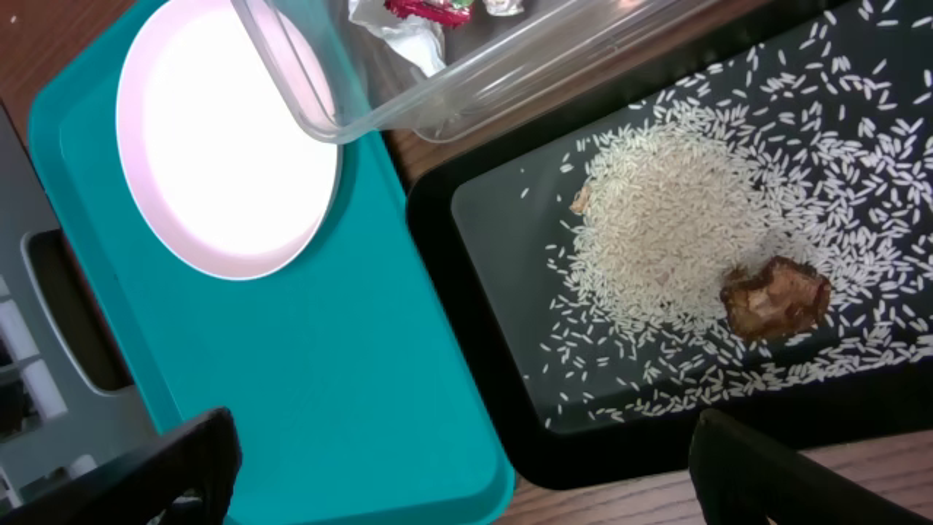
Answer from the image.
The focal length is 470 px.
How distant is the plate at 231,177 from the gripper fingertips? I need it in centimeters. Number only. 30
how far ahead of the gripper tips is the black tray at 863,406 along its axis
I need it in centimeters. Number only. 11
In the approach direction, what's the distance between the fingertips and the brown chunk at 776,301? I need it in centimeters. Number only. 12
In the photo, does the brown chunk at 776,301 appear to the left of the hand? no
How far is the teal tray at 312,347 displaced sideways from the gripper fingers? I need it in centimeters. left: 11
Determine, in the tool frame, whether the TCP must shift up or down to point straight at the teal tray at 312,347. down
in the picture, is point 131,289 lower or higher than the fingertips higher
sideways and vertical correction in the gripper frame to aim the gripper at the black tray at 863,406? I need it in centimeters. right: 20; down: 9
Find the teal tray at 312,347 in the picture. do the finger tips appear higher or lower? lower
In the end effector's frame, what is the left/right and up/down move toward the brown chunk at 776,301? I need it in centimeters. right: 15; down: 4
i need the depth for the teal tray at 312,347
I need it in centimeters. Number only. 35
